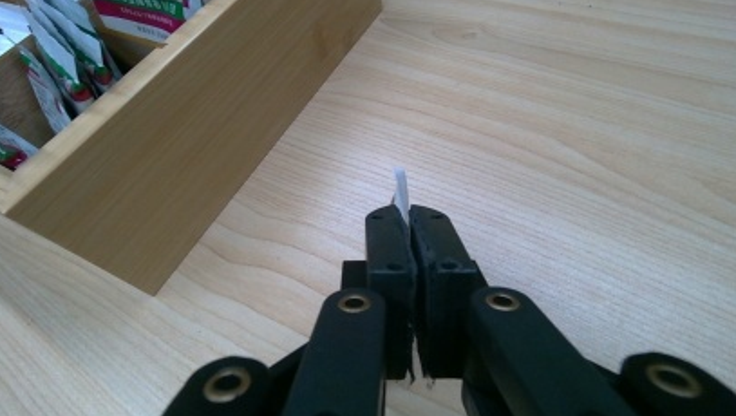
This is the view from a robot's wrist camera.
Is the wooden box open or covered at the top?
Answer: Open at the top
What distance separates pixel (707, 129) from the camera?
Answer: 18.5 centimeters.
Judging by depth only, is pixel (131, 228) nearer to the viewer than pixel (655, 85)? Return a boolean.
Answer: True
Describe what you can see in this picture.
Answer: Your black gripper is pinching a small, thin white item above a pale wood-grain surface, with an open wooden box holding colourful packets at the upper left.
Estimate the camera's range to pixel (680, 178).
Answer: 17.4 centimeters.
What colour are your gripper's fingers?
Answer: The gripper's fingers are black.
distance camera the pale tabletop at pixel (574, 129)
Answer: 19.6 centimeters.
